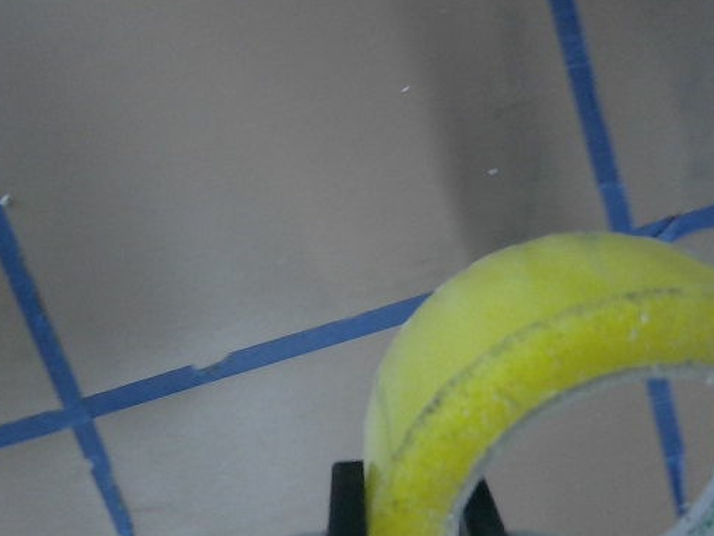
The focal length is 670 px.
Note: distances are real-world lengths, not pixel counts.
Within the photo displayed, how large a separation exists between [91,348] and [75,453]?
0.049 metres

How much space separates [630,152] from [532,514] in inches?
6.56

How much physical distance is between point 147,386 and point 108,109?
11.5 centimetres

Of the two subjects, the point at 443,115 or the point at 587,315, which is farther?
the point at 443,115

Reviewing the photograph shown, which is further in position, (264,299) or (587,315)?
(264,299)

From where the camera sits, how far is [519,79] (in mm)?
266

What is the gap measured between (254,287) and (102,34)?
11.5cm

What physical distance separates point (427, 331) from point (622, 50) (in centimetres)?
18.3

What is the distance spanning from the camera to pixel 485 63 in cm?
26.5

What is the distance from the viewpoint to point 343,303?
0.931ft

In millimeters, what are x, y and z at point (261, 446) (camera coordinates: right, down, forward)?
(-42, 78, 296)

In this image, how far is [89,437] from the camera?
0.292 m

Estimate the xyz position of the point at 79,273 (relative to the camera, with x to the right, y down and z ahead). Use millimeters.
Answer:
(-114, 2, 277)

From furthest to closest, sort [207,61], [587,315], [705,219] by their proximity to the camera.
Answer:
[705,219] → [207,61] → [587,315]

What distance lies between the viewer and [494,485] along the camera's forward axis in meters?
0.304

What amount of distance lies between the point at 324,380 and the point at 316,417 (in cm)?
1.7

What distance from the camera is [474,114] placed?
269mm

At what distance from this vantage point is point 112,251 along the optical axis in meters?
0.275

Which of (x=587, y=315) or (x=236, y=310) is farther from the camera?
(x=236, y=310)

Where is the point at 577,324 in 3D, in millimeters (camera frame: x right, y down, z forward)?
(35, 9, 108)

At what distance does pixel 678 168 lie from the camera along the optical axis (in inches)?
10.88

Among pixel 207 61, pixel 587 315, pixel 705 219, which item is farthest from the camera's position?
pixel 705 219

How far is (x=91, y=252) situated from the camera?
275 mm
